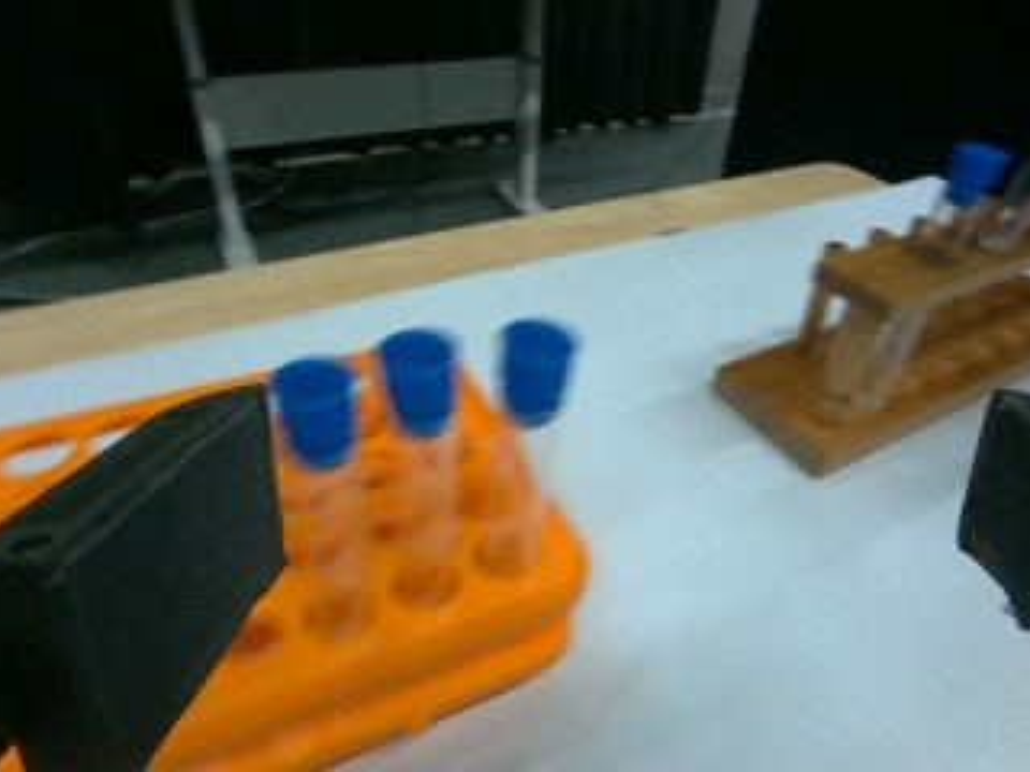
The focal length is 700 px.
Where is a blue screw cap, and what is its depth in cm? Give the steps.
Position in the image: (313, 381)
Opposite edges: (312, 358), (312, 464)
Size in the image = 464 - 358 = 106 px
Real size ≈ 2.1 cm
Distance = focal length · real size / size in the image = 700 · 2.1 / 106 = 13.9 cm
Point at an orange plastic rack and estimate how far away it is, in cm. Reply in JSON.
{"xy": [310, 696], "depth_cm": 16.0}
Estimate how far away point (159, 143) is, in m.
1.905
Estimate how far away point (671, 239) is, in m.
0.458
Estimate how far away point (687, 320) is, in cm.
38.2
